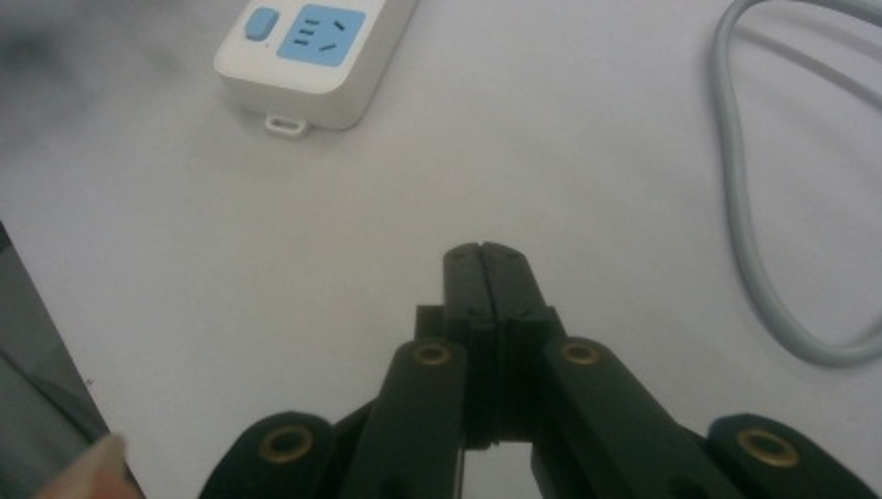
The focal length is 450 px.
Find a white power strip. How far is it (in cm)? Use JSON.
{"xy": [304, 53], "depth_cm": 20.7}
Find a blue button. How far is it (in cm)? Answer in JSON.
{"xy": [265, 23], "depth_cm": 21.5}
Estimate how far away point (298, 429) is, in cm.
5.8
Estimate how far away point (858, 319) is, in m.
0.17
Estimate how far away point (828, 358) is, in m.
0.16
